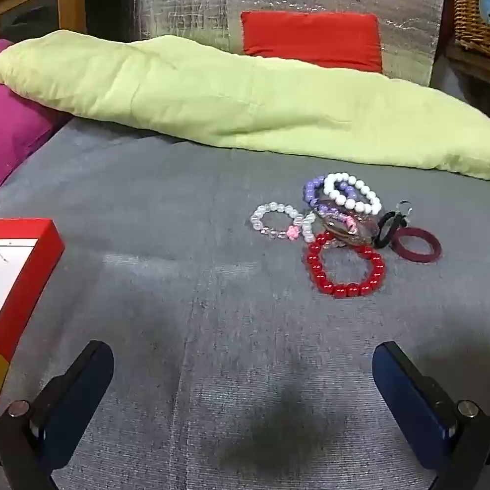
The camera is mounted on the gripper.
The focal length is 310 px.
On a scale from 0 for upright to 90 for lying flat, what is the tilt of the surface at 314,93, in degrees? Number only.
54
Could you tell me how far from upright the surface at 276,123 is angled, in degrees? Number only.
2
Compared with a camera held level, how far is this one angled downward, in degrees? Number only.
41
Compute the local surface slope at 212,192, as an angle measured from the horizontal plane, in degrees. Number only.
0
